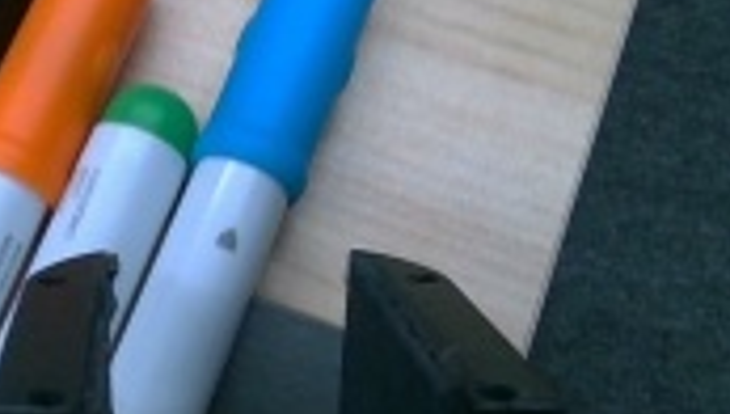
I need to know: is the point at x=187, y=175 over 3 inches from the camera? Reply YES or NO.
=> YES
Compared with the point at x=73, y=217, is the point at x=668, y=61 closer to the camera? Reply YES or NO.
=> NO
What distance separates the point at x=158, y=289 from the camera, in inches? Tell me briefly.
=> In this image, the depth of the point at x=158, y=289 is roughly 4.9 inches.
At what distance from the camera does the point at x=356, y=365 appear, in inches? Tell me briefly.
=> The point at x=356, y=365 lies at roughly 3.7 inches from the camera.
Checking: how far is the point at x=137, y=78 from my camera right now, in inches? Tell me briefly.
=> The z-distance from the camera to the point at x=137, y=78 is 5.8 inches.
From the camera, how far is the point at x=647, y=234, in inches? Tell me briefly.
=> The point at x=647, y=234 has a depth from the camera of 36.1 inches.
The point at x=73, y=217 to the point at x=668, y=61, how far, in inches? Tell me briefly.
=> The distance of the point at x=73, y=217 from the point at x=668, y=61 is about 36.7 inches.
